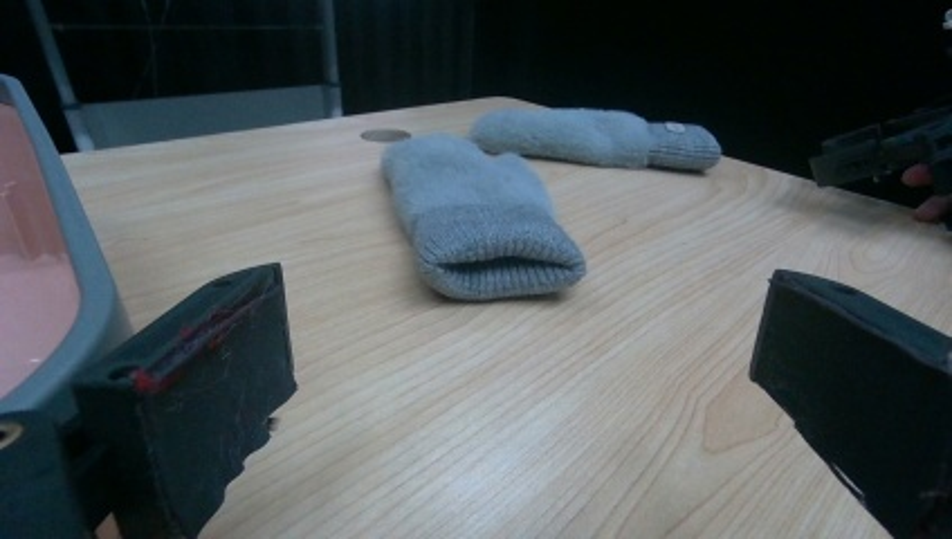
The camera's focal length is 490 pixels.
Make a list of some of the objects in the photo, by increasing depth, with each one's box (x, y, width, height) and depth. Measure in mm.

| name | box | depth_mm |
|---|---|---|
| gray knit mitten | [382, 135, 204, 166] | 235 |
| gray knit mitten | [469, 108, 252, 63] | 437 |

